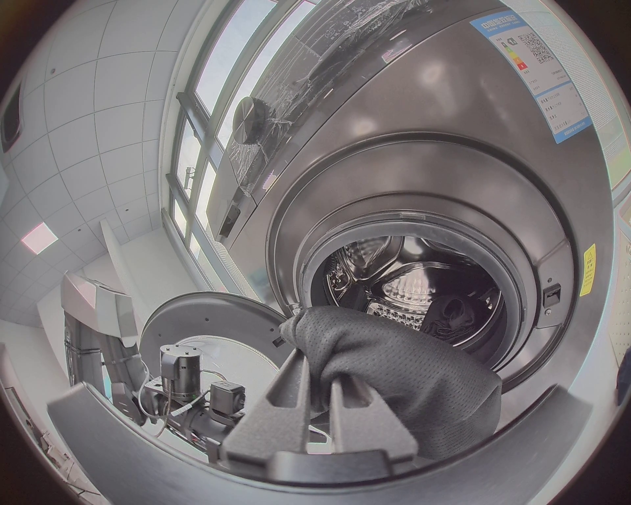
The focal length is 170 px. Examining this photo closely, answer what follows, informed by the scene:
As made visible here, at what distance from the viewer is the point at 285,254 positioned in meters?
0.28

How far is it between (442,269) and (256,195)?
0.48 m

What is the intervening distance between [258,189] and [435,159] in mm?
210

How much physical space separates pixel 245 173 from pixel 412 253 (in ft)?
1.41

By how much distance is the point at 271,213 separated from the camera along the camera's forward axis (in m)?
0.23

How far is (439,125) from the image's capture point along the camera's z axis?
90 mm

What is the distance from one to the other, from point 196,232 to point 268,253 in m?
2.87

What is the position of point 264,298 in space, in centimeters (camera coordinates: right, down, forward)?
(-12.2, 10.8, 39.0)

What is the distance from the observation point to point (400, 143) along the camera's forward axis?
0.12 metres

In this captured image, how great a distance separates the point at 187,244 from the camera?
121.96 inches

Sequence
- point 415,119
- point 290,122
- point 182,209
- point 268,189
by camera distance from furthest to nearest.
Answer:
point 182,209 → point 268,189 → point 290,122 → point 415,119

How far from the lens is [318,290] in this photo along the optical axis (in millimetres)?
306

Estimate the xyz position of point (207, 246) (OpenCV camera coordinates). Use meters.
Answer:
(-1.762, -0.101, 2.505)

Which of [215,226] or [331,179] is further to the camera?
[215,226]

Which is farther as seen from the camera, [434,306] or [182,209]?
[182,209]

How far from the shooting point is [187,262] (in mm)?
3096

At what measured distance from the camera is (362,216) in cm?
16.7

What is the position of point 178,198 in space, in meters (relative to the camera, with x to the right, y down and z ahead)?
(-2.257, -0.904, 2.290)

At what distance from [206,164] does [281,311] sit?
6.586ft

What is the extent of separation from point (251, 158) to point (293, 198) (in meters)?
0.08

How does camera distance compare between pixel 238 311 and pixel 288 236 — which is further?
pixel 238 311

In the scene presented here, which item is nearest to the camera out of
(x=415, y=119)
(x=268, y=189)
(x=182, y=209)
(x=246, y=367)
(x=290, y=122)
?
(x=415, y=119)

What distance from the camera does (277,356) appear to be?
0.31 meters
